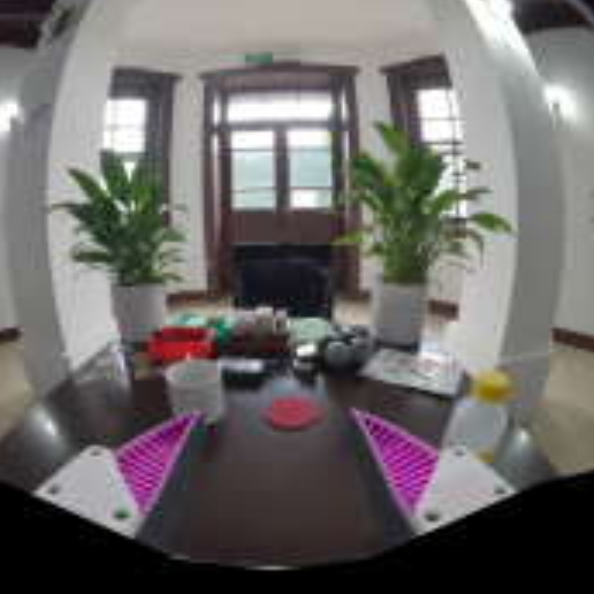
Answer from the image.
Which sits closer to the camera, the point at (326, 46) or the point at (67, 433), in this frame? The point at (67, 433) is in front.
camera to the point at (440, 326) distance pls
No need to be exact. It's roughly 2.9m from the lens.
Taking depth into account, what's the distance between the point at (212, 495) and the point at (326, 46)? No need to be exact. Roughly 4.1m in a straight line.
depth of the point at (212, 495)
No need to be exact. The depth is 0.3m.
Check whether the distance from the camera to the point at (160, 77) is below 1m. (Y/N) N
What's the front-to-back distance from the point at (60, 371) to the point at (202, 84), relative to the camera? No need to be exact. That's about 1.7m.
